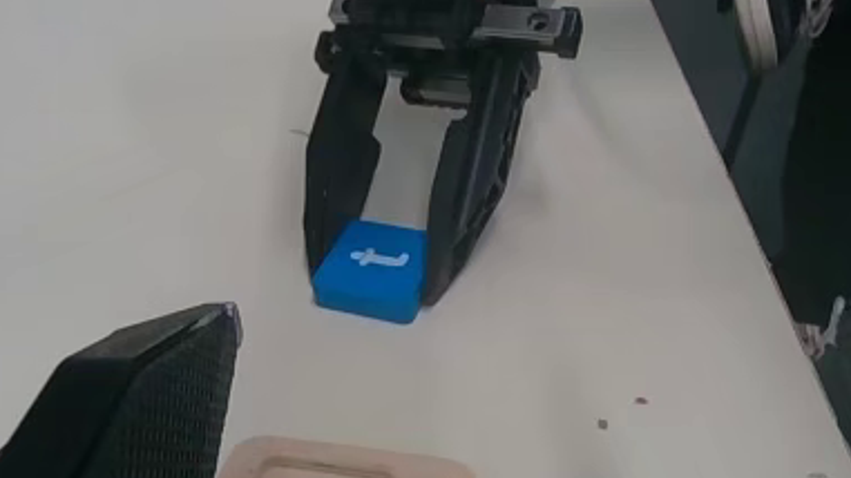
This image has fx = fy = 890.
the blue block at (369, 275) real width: 2.9 centimetres
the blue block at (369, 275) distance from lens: 25.5 centimetres
